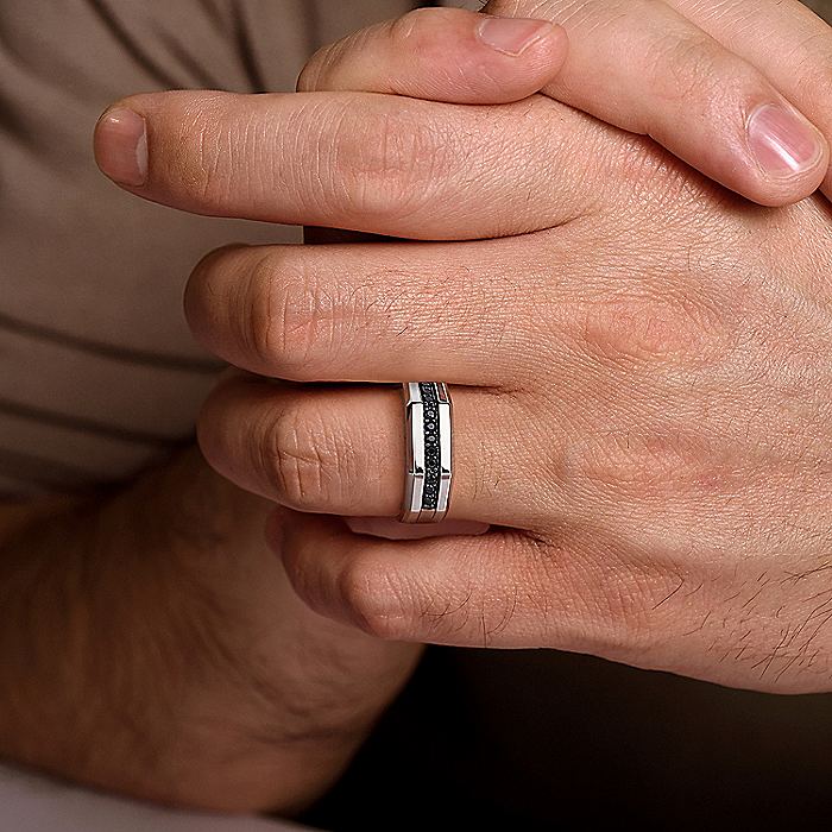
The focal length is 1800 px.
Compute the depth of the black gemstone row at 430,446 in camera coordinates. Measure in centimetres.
about 28.0cm
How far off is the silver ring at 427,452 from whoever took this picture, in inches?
about 11.0in
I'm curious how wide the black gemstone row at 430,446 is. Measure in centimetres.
about 0.2cm
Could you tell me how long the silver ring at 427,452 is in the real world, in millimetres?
about 22mm
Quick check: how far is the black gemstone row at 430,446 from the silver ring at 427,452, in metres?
about 0.001m
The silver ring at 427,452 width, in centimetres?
about 0.7cm
